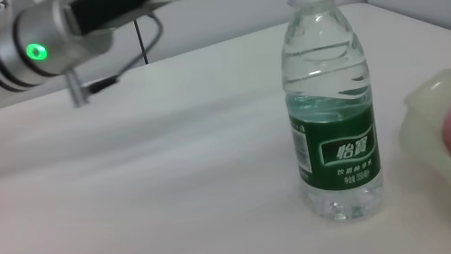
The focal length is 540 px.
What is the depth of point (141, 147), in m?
0.56
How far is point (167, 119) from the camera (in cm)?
60.9
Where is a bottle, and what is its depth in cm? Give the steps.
Pixel: (325, 70)
Edges: (286, 99), (370, 88)
Apparent size = √((370 - 286)² + (99 - 88)²) = 85 px
Physical size ≈ 5.7 cm
Depth = focal length · physical size / apparent size = 540 · 5.7 / 85 = 36.2 cm
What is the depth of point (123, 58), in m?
0.80
